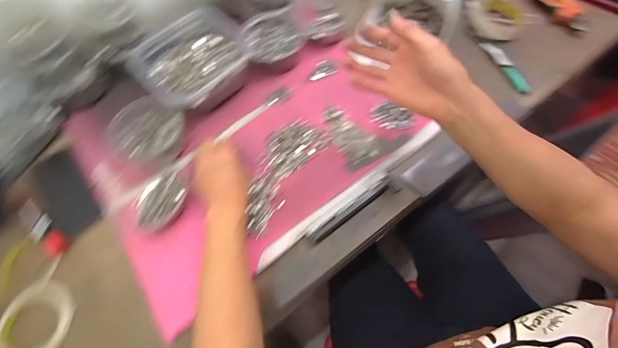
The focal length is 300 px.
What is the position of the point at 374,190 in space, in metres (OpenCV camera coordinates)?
(0.097, 0.023, 0.440)

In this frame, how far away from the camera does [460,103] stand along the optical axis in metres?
0.313

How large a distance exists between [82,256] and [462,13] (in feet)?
2.641

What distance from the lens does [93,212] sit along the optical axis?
1.662ft

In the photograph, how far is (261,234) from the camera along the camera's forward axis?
0.447 metres

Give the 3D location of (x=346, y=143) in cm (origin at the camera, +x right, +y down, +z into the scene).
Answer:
(6.3, -5.1, 50.2)

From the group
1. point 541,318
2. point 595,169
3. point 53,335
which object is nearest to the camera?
point 541,318

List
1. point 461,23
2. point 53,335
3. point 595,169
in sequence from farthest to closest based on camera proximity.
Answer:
1. point 461,23
2. point 595,169
3. point 53,335

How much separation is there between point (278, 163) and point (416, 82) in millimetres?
254

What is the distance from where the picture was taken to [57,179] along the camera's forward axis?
52.6 centimetres

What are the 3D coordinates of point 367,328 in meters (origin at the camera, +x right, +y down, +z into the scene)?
(0.109, 0.281, 0.555)

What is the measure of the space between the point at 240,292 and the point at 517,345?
11.35 inches

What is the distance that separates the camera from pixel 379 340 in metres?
0.534

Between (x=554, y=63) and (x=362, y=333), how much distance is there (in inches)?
23.68

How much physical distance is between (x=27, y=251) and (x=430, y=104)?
649mm

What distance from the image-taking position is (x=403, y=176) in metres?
0.472

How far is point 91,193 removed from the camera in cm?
51.4

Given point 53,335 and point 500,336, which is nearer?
point 500,336

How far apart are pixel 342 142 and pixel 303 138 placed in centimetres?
6.5

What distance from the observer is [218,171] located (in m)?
0.446

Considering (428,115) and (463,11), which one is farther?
(463,11)

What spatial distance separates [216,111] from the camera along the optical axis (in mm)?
588

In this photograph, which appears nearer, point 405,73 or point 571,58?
point 405,73
